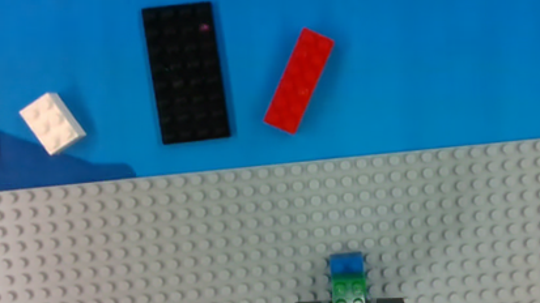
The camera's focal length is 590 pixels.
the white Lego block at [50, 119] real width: 0.7 inches
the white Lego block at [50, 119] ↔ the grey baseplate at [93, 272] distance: 3.0 inches
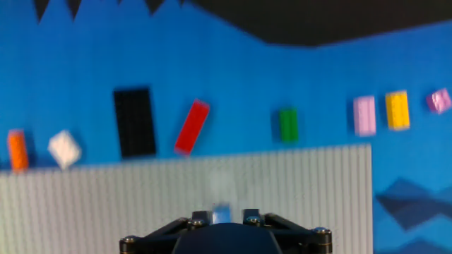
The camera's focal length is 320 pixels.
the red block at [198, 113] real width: 0.7 inches
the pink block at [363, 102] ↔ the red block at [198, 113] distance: 6.2 inches
